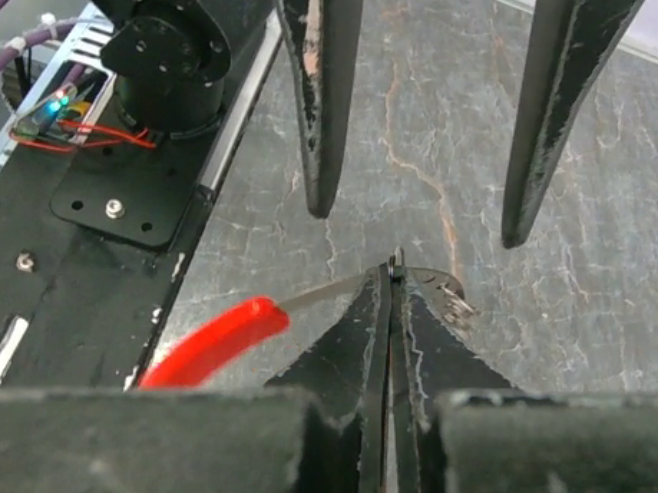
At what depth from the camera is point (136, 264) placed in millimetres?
370

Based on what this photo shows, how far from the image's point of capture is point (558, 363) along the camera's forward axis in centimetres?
39.7

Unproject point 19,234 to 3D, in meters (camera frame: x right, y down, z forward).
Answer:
(-0.168, -0.007, 0.360)

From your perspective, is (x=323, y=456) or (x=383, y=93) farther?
(x=383, y=93)

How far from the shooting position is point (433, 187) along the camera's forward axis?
43.5 centimetres

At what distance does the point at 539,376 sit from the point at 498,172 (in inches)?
5.96

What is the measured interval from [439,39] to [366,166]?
148 mm

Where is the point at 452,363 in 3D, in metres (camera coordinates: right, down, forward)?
(0.018, 0.017, 0.088)

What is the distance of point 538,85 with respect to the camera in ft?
0.430

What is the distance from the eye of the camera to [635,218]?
0.461m

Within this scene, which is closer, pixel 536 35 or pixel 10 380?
pixel 536 35

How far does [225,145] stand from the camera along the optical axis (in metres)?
0.414

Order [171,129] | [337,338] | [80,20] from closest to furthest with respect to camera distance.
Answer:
[337,338], [171,129], [80,20]

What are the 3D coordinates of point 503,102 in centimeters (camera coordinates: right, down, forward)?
(14.1, -11.6, 48.2)

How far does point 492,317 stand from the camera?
40.1 centimetres

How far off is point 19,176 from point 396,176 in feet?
0.760

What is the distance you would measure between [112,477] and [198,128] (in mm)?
373

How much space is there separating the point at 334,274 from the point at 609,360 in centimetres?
19.5

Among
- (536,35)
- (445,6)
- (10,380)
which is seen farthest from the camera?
(445,6)

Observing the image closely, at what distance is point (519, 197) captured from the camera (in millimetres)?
140

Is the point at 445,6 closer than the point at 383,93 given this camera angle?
No

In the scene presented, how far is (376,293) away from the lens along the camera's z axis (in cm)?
12.5

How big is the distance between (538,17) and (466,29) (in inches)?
15.49
